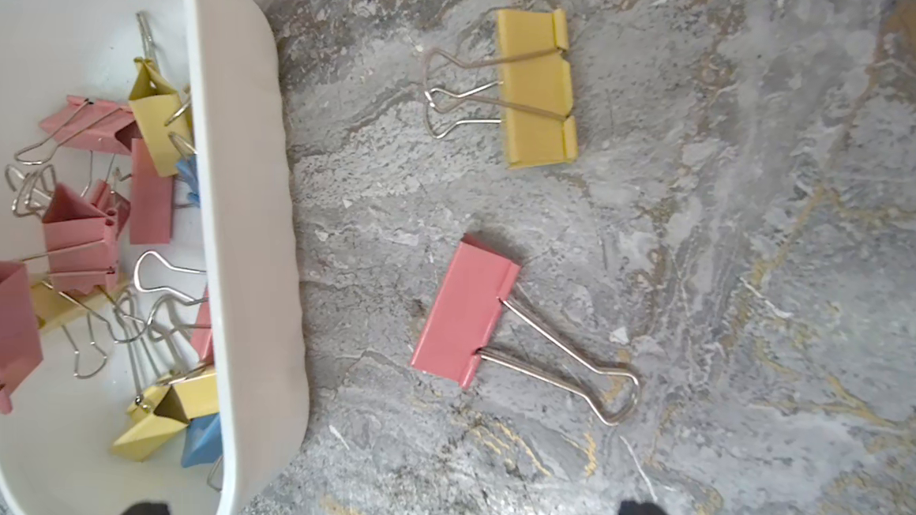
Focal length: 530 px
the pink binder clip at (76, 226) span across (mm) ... 37
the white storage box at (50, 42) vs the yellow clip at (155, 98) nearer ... yellow clip
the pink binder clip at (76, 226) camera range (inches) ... 10.1
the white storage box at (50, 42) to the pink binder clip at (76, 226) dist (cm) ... 9.9
